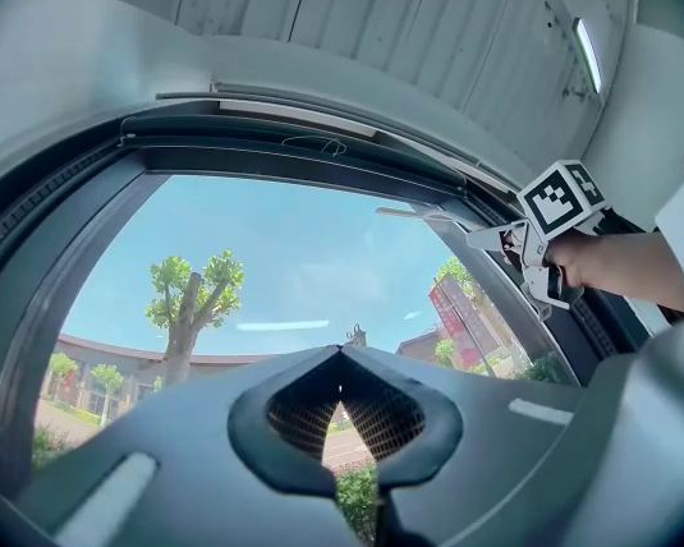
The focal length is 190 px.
What depth does the camera see point (x=419, y=101) at in metres? Leave out the unit. 0.955
Quick one: depth of point (x=445, y=87) in metres? Leave out the unit. 1.001
Need depth of point (x=279, y=143) from the camera. Use metres. Leave out the unit. 0.284
Who's farther from the camera here, point (x=481, y=242) or point (x=506, y=294)? point (x=506, y=294)
Estimate the camera's range to point (x=256, y=145). Use metres. Leave out the unit. 0.266
How far is point (x=451, y=110) from where the picture was taken in metres? Leave out the unit. 1.083
